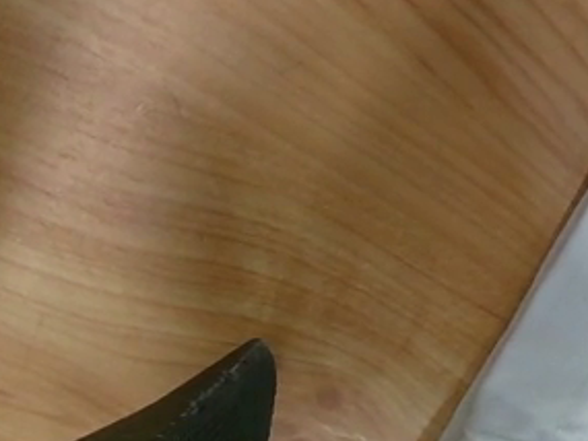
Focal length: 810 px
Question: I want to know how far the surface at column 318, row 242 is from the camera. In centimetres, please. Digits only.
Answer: 15.0

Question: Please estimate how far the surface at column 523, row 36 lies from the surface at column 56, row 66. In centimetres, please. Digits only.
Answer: 7.9

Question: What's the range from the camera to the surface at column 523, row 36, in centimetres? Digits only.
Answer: 14.0

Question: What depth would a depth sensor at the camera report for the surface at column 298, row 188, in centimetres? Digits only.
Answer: 14.7

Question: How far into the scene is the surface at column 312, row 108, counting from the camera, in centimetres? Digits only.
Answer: 14.4

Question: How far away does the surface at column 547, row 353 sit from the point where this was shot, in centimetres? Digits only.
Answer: 15.3

